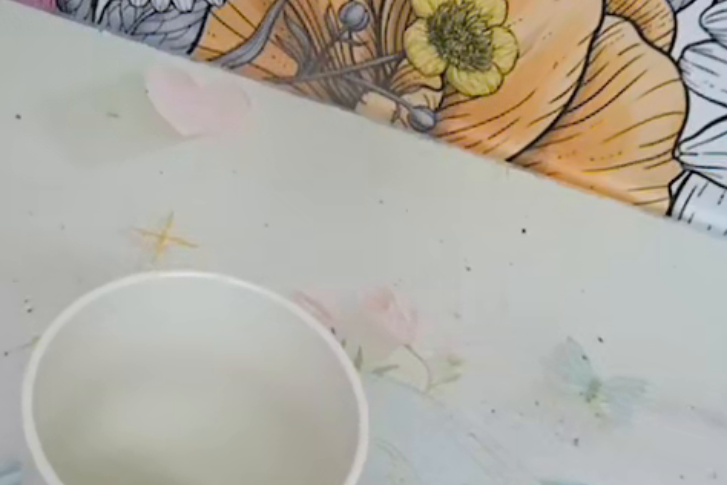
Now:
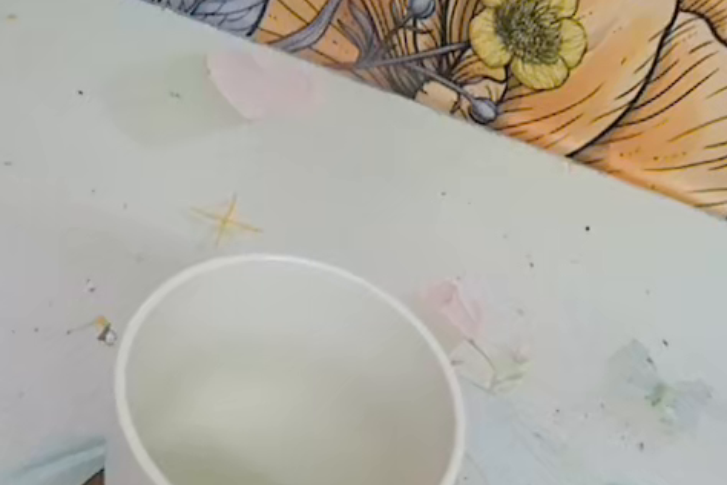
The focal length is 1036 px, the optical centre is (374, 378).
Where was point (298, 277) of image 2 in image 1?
[206, 291]
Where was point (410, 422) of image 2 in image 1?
[317, 427]
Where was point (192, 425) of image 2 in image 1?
[101, 439]
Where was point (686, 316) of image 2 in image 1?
[621, 313]
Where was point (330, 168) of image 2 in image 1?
[267, 181]
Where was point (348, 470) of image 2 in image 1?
[269, 477]
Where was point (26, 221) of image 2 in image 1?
out of view
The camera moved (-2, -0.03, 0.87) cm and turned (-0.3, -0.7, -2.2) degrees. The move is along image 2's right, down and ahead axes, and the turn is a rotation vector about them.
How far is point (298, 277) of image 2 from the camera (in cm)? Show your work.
Same point in image 1: (206, 291)
Lens distortion: small
With the camera's turn undone = (206, 291) rotated by (0.3, 0.7, 2.2) degrees = (222, 280)
Shift in x = 222 - 298 = -76 px
Pixels from centre = 222 - 374 = -152 px
Depth = (focal length * move right - pixels from centre * move ahead) / shift = (1036 * (-2) - (-152) * 0.87) / (-76) = (-2072 - (-132.24)) / (-76) = -1939.76 / (-76) = 25.5 cm
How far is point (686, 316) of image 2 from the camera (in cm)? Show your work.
Same point in image 1: (621, 313)
Lens distortion: small
With the camera's turn undone = (621, 313) rotated by (0.3, 0.7, 2.2) degrees = (637, 317)
Shift in x = 637 - 686 = -49 px
Pixels from centre = 637 - 374 = 263 px
Depth = (focal length * move right - pixels from centre * move ahead) / shift = (1036 * (-2) - 263 * 0.87) / (-49) = (-2072 - 228.81) / (-49) = -2300.81 / (-49) = 47.0 cm
